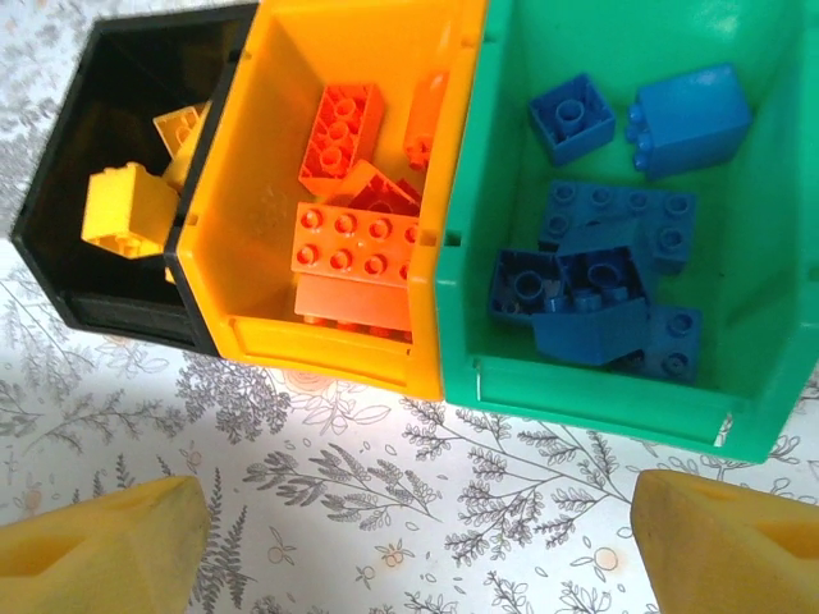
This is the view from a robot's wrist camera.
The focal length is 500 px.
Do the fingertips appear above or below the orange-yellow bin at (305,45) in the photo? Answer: In the photo, the fingertips are below the orange-yellow bin at (305,45).
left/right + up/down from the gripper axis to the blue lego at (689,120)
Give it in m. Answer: To line the gripper up with the blue lego at (689,120) in its own frame, it should move 0.118 meters right and 0.054 meters up.
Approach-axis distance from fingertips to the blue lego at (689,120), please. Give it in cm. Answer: Roughly 15.5 centimeters ahead of the tips.
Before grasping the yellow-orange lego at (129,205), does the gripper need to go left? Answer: yep
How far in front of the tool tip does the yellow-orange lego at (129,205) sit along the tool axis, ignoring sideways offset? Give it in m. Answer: 0.192 meters forward.
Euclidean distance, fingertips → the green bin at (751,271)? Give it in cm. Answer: Approximately 16.4 centimeters.
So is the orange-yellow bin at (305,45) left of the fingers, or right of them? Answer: The orange-yellow bin at (305,45)? left.
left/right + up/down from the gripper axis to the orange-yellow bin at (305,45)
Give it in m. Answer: Move the gripper 0.057 meters left and 0.086 meters up.
